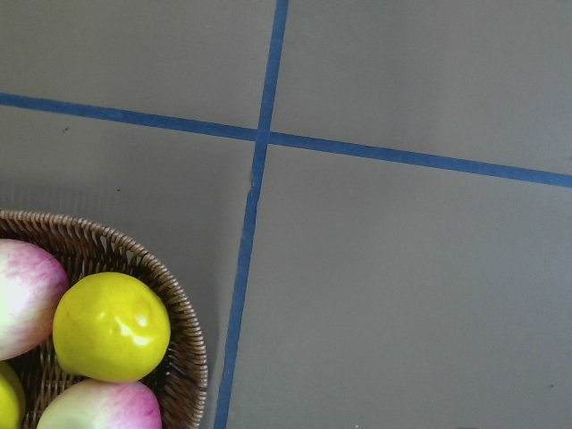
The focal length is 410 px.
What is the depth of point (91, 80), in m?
0.339
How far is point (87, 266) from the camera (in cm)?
32.8
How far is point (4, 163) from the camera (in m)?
0.338
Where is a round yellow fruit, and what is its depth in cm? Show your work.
Location: (112, 326)
Edge pixels: (56, 314), (168, 340)
Size in pixels = √((168 - 56)² + (340 - 314)²) = 115 px
Physical size ≈ 7.3 cm
Depth = focal length · physical size / size in pixels = 410 · 7.3 / 115 = 26.0 cm
